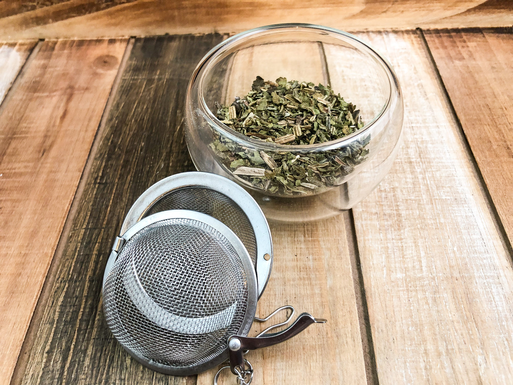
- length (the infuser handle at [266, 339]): 33mm
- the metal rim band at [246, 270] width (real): 53mm
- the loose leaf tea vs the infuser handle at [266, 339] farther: the loose leaf tea
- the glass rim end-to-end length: 83mm
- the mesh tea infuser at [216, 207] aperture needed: 50mm
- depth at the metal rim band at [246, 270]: 177mm
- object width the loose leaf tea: 60mm
